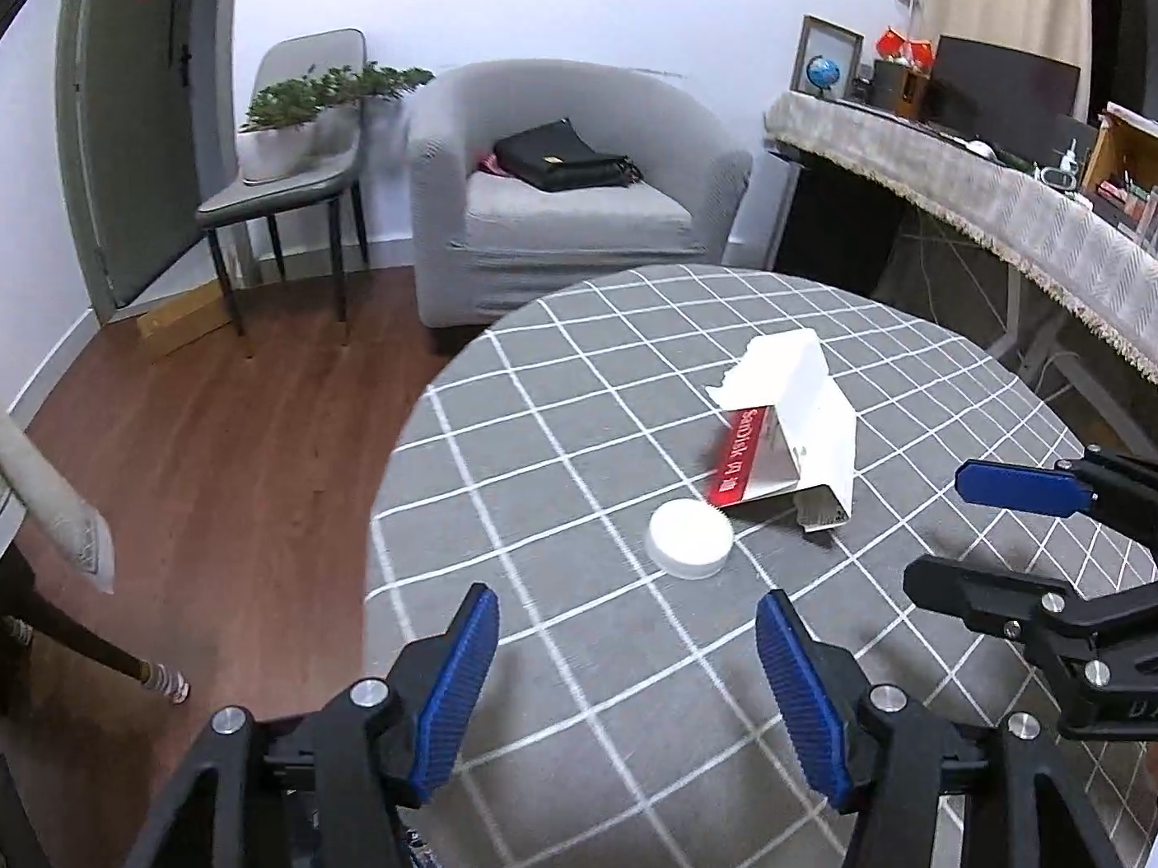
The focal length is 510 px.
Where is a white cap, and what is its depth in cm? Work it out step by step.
Location: (688, 536)
Opposite edges: (647, 524), (730, 554)
Span in the image = √((730 - 647)² + (554 - 524)²) = 88 px
Physical span ≈ 3.1 cm
Distance from the camera = focal length · physical span / span in the image = 510 · 3.1 / 88 = 18.0 cm
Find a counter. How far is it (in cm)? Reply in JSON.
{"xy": [545, 744], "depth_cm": 12.6}
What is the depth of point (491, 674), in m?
0.139
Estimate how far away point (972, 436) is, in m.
0.267
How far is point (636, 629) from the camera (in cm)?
15.7
